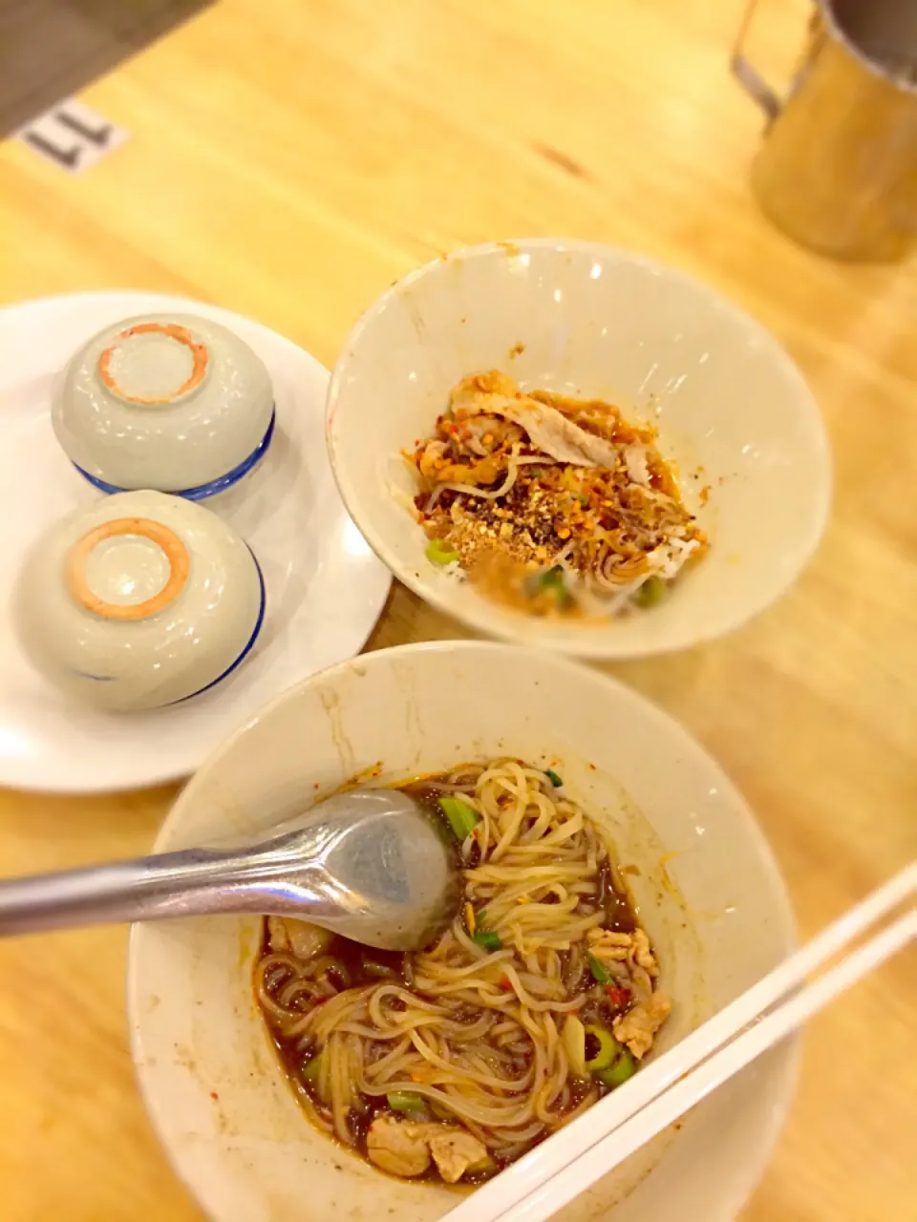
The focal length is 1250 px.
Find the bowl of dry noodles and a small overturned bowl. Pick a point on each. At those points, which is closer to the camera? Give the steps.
Bowl of dry noodles: at (577, 448), depth ≈ 43.1 cm
Small overturned bowl: at (138, 601), depth ≈ 36.3 cm
Compare the depths: 36.3 < 43.1
Closer: small overturned bowl
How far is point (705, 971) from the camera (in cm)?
33.0
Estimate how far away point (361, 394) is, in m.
0.394
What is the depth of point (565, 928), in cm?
36.1
